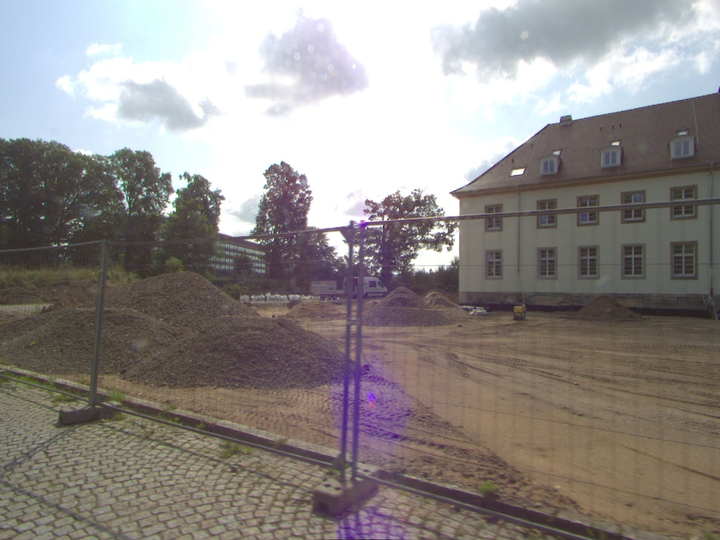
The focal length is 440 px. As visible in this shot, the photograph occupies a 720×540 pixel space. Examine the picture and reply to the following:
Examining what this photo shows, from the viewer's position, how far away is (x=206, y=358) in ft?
28.7

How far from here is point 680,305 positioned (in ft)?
99.6

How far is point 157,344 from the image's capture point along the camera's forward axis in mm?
10282

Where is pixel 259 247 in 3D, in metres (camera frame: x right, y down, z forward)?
(-17.78, -3.77, 78.68)

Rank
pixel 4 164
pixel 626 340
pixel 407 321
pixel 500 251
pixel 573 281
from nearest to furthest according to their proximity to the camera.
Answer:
pixel 626 340 < pixel 407 321 < pixel 573 281 < pixel 500 251 < pixel 4 164

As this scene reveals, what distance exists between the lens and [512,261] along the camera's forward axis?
121ft

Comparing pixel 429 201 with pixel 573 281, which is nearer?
pixel 573 281

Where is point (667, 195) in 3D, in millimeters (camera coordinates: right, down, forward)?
(21581, -4984, 31008)

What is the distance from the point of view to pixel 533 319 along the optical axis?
86.8ft

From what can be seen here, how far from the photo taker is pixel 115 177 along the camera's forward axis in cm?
8026

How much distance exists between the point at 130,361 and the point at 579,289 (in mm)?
32682

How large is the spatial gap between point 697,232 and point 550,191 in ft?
33.0

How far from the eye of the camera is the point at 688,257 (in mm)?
30480

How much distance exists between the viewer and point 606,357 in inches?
495

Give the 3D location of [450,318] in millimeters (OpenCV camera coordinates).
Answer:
(5689, 2950, 27649)

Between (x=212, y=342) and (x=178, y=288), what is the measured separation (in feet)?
13.7

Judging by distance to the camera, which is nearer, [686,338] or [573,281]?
[686,338]

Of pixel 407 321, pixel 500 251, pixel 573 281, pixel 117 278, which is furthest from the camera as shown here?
pixel 117 278

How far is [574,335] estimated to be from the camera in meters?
18.4

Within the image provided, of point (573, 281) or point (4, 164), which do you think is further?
point (4, 164)

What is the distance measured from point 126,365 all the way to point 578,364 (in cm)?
1075

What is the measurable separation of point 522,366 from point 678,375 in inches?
133

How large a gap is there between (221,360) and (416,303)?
16.2 metres
